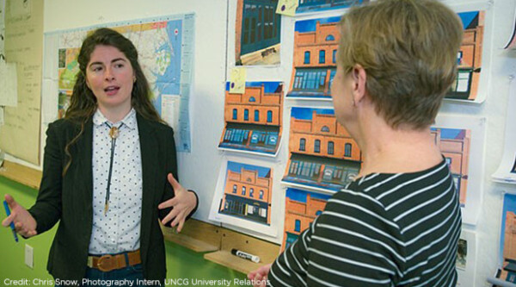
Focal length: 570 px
Side to side, the width of the dark blazer is about 53cm.
Width-wise, the pinned drawing @ [320, 152] comes in at 24cm.
The distance of the pinned drawing @ [320, 152] from the dark blazer @ [81, 194] is about 73cm.
